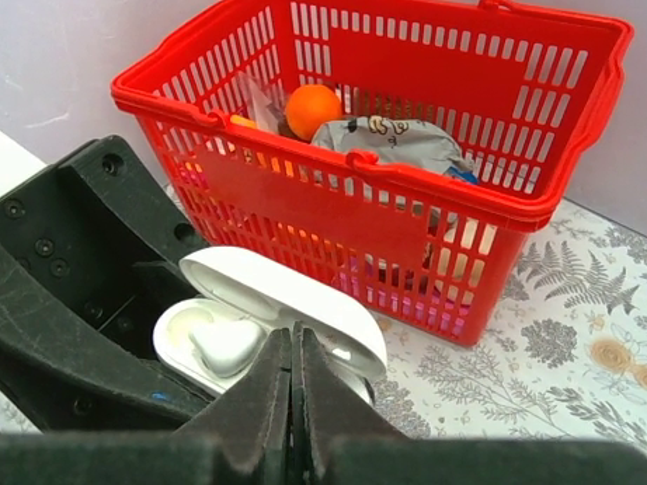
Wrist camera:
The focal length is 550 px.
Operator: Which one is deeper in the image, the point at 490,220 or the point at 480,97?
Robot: the point at 480,97
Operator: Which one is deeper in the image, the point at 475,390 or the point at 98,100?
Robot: the point at 98,100
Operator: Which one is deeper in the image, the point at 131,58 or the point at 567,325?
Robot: the point at 131,58
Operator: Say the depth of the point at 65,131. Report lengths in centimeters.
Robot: 72.6 cm
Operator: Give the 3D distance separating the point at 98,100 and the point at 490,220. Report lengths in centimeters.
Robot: 56.3 cm
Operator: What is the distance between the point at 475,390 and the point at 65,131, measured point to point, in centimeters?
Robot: 60.5 cm
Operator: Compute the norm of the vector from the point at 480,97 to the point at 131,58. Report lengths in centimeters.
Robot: 45.9 cm
